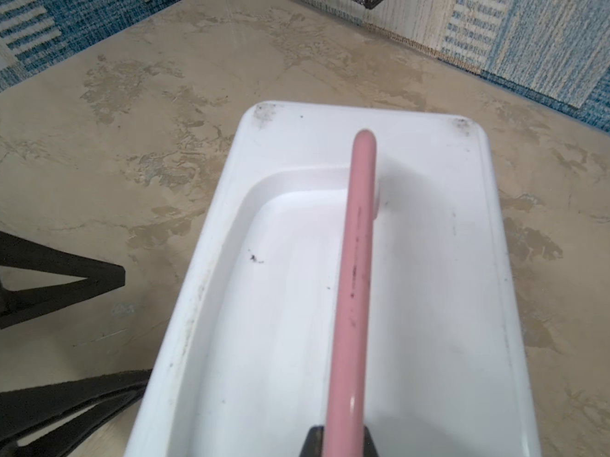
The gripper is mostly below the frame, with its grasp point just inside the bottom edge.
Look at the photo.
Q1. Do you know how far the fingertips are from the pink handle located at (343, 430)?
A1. ~3.2cm

